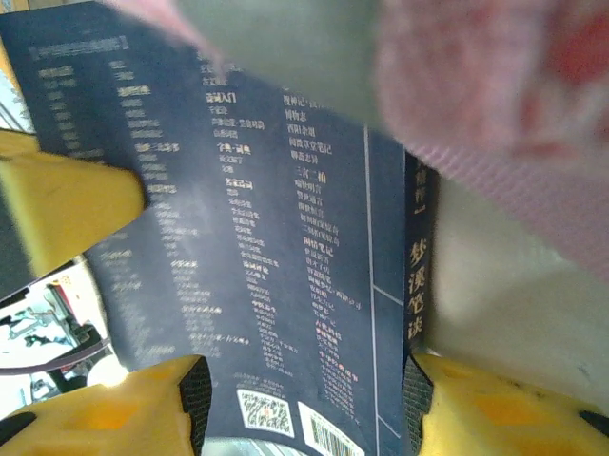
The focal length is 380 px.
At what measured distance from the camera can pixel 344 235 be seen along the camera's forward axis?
0.094 metres

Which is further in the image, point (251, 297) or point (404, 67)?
point (251, 297)

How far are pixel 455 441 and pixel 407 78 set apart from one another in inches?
2.52

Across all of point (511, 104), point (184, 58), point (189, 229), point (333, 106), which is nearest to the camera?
point (511, 104)

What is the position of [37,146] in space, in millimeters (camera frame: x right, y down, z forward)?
(-91, -29, 126)

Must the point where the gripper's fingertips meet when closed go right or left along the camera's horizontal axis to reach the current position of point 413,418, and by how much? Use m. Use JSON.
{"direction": "right", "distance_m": 0.025}

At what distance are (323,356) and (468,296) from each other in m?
0.059

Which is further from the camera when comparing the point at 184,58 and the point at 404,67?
the point at 184,58

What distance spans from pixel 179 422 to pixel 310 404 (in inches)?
3.27

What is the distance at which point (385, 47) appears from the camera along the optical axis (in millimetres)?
67

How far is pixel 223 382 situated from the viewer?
0.533ft

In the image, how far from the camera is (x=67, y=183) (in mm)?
107

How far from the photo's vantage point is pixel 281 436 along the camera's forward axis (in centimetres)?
17.1

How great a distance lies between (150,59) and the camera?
10.6 cm

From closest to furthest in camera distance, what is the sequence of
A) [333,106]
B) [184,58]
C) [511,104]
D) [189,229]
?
[511,104], [333,106], [184,58], [189,229]

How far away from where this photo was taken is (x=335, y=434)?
14.3 cm

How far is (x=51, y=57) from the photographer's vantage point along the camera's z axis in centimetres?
11.3

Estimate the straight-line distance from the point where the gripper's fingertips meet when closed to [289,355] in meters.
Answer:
0.048

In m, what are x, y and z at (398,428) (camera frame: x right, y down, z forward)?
(0.028, 0.059, 0.112)

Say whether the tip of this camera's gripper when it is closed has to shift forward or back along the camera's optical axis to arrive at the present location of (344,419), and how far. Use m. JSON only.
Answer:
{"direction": "forward", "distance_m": 0.040}

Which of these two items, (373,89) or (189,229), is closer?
(373,89)

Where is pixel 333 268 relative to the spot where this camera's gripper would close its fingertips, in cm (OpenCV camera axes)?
(0.7, -2.5, 0.9)

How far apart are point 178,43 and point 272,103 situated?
0.034 m

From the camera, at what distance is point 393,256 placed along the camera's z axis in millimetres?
85

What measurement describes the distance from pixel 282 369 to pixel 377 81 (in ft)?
0.376

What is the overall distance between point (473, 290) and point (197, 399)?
66 millimetres

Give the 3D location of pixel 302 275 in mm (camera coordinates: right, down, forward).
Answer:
(-1, 13, 114)
